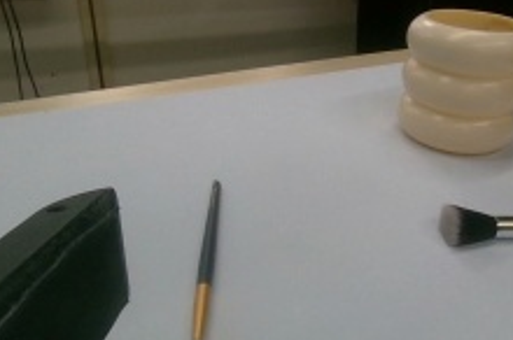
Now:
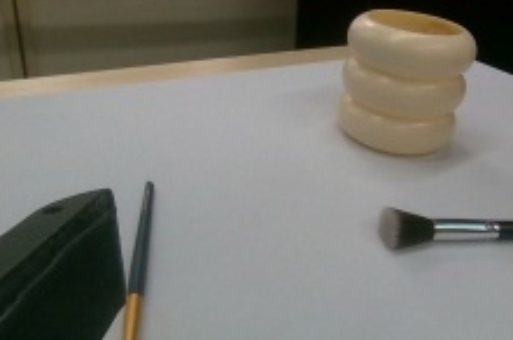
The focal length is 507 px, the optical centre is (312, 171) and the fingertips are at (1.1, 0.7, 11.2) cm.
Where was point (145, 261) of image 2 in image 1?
[213, 256]
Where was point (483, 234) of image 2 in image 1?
out of view
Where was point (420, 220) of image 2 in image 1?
[483, 217]
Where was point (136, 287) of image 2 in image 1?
[204, 278]
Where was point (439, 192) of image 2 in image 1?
[503, 190]
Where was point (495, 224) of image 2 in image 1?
out of view
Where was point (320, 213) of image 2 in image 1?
[381, 211]
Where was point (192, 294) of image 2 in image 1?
[256, 286]
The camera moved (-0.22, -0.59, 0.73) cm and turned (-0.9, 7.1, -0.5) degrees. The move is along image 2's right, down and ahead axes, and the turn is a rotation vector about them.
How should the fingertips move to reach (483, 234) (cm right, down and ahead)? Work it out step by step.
In image 1: out of view, so can't triangulate
Depth: about 31.3 cm
Right of the camera = (x - centre x) * depth / focal length = (483 - 312) * 31.3 / 507 = 10.6 cm
Down from the camera = (y - centre y) * depth / focal length = (234 - 171) * 31.3 / 507 = 3.9 cm
Offset = (right, down, depth) - fingertips = (10.6, 3.9, 31.3) - (1.1, 0.7, 11.2) = (9.5, 3.2, 20.1) cm
Between the fingers? no
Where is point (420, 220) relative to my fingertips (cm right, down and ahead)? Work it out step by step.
In image 1: (483, 217)
Lens distortion: small
Without the rotation = (483, 217) rotated by (0.9, -7.1, 0.5) degrees = (415, 209)
Shift in y = 209 - 220 = -11 px
Pixels from centre = 209 - 171 = 38 px
Depth = (focal length * move down - pixels from centre * move ahead) / shift = (507 * (-0.59) - 38 * 0.73) / (-11) = (-299.13 - 27.74) / (-11) = -326.87 / (-11) = 29.7 cm
Right of the camera = (x - centre x) * depth / focal length = (420 - 312) * 29.7 / 507 = 6.3 cm
Down from the camera = (y - centre y) * depth / focal length = (220 - 171) * 29.7 / 507 = 2.9 cm
Offset = (right, down, depth) - fingertips = (6.3, 2.9, 29.7) - (1.1, 0.7, 11.2) = (5.2, 2.2, 18.5) cm
Between the fingers? no
